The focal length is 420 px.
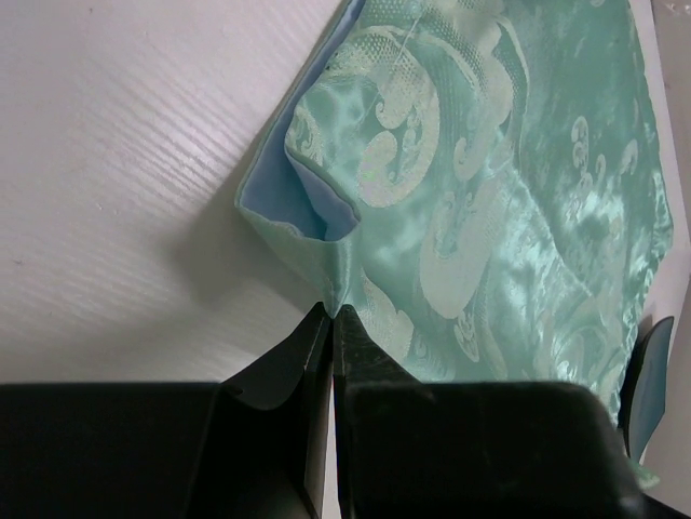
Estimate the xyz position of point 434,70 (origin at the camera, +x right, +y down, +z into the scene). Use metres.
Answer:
(0.040, -0.091, 0.196)

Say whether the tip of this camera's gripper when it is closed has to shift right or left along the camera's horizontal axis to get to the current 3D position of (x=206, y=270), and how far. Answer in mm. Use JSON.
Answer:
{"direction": "left", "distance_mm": 42}

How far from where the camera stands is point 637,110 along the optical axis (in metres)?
0.385

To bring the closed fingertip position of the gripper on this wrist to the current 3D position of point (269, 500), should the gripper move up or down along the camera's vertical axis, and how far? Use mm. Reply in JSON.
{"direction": "down", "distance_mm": 18}

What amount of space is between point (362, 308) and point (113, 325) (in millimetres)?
90

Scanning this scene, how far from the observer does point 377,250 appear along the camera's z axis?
0.183m

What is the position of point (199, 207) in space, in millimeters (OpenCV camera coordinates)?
(-48, -19, 137)

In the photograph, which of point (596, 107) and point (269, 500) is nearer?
point (269, 500)

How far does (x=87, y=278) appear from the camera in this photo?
11.8 centimetres

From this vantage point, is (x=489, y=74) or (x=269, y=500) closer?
(x=269, y=500)

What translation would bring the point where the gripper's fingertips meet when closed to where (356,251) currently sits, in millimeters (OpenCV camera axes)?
(9, -22, 21)

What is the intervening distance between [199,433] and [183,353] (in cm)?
11.3

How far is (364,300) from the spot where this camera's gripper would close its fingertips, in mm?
30

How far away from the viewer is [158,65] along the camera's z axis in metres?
0.123

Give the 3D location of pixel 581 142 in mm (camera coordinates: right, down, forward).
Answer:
(180, -95, 324)

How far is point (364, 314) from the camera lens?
175 mm

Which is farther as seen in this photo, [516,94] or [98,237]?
[516,94]

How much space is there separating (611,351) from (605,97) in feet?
0.845

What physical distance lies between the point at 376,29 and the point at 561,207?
22.1 cm

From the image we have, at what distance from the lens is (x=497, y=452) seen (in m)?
0.030

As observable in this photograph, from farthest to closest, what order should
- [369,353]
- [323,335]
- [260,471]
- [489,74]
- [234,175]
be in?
[489,74], [234,175], [323,335], [369,353], [260,471]

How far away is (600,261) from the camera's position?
0.389 metres

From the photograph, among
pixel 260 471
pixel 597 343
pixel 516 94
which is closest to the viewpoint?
pixel 260 471

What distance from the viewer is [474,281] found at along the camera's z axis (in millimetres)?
254

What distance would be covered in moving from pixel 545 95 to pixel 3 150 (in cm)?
28.8

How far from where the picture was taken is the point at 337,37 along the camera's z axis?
16.2 cm
